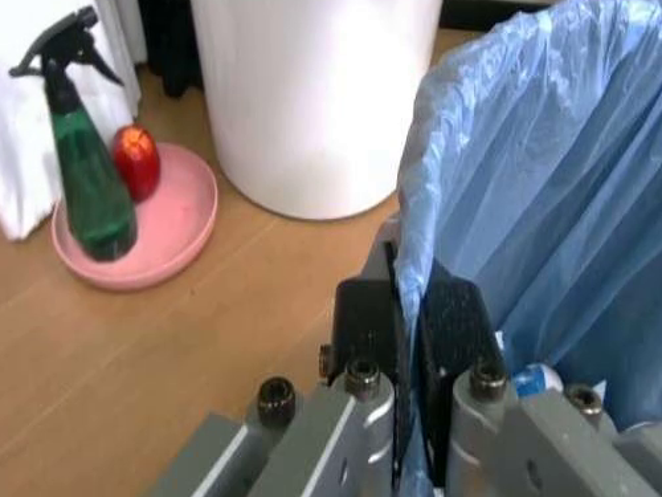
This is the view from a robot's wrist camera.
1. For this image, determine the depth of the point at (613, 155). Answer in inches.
7 in.
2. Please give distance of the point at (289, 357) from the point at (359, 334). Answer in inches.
18 in.
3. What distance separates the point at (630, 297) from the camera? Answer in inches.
9 in.
